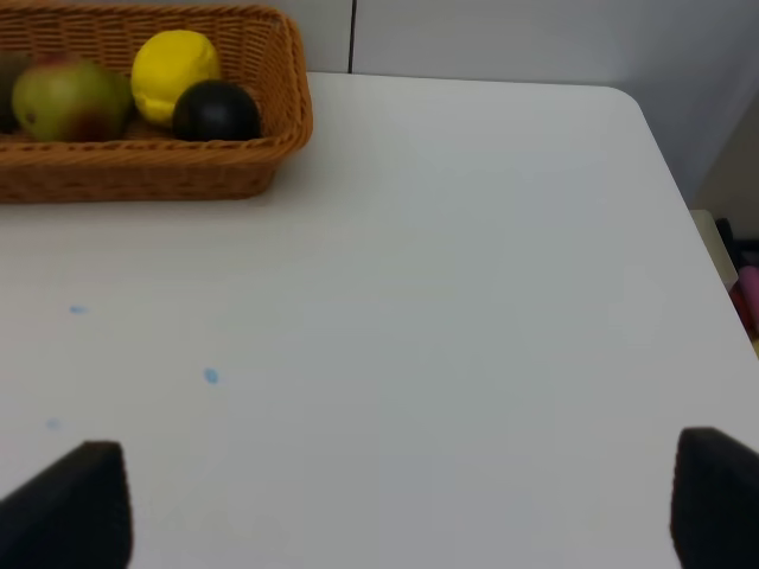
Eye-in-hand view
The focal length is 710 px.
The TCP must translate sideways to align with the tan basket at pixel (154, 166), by 15.3 cm left.
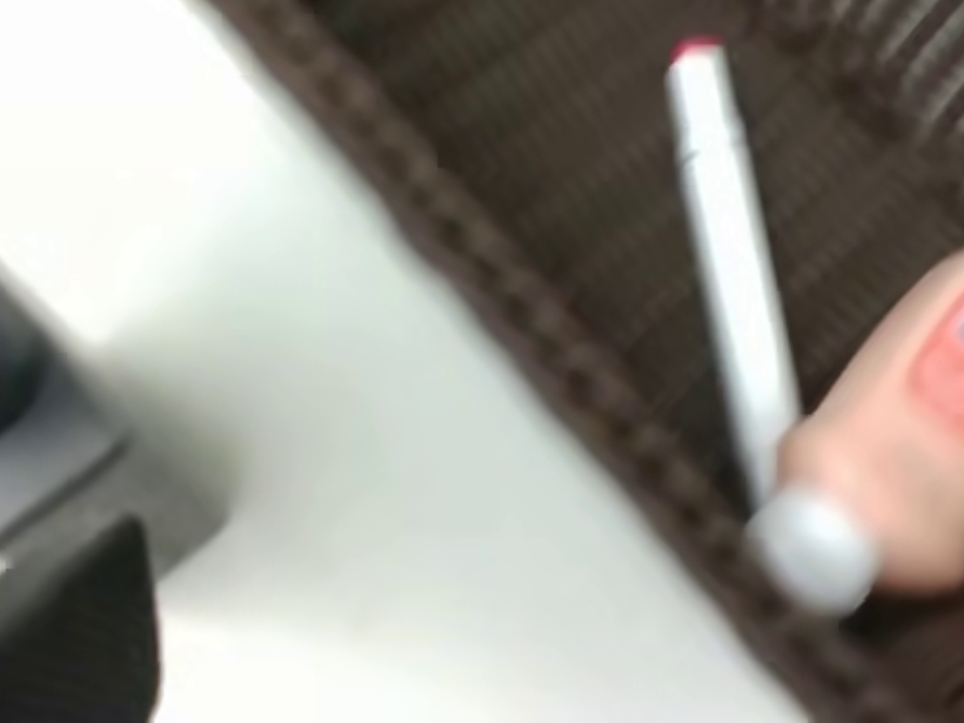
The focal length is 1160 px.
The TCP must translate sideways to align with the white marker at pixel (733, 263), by 4.6 cm right.
